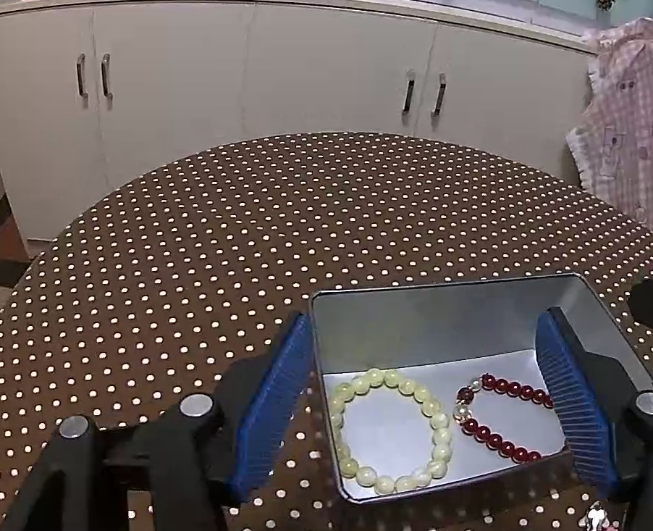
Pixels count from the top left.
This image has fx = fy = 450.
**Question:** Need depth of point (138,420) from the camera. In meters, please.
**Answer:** I'd estimate 0.203m.

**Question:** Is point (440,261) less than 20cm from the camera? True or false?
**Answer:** False

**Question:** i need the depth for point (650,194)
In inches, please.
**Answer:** Around 29.8in.

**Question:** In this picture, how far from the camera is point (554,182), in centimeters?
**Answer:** 40.3cm from the camera.

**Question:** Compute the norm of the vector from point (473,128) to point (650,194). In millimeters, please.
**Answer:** Roughly 431mm.

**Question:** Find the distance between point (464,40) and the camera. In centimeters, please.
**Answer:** Estimated at 80.7cm.

